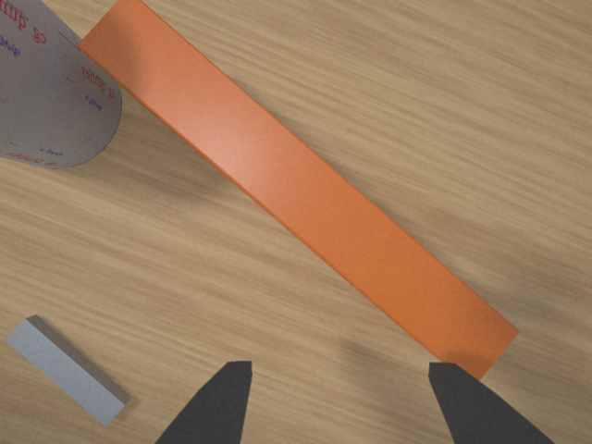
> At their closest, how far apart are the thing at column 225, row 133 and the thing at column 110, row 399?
11.8 centimetres.
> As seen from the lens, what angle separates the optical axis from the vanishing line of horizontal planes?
87°.
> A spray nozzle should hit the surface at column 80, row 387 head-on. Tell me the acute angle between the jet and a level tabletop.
90°.
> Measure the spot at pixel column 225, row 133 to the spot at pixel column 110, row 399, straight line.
14.7 centimetres.
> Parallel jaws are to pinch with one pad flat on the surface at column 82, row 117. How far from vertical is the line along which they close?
90°.
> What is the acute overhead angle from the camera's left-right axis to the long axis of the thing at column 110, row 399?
42°.
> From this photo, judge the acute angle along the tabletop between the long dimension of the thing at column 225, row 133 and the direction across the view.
41°.
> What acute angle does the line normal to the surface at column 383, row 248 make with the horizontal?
90°.
